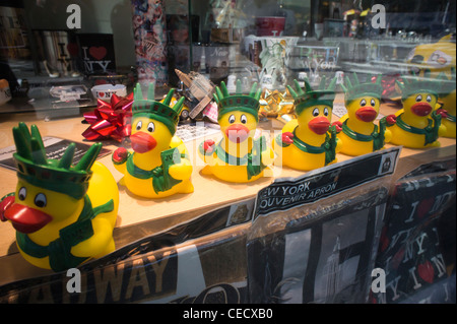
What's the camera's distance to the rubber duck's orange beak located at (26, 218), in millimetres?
230 millimetres.

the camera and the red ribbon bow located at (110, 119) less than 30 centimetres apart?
No.

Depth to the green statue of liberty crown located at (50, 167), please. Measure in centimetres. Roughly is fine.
23 centimetres.

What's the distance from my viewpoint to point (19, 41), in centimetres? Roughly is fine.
34 centimetres.

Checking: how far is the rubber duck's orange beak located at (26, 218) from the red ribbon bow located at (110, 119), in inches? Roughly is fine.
9 inches.

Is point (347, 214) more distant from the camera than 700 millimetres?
No.

